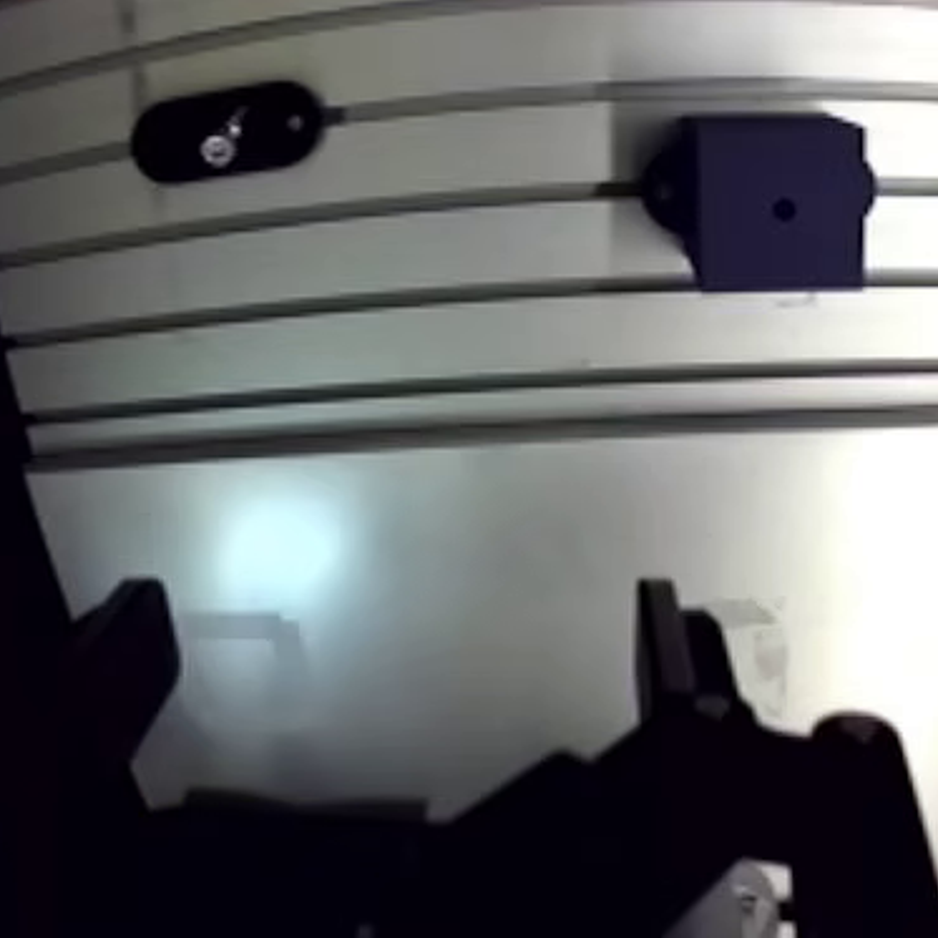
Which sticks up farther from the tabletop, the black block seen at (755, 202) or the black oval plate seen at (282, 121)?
black block
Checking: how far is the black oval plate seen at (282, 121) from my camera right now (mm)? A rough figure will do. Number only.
436
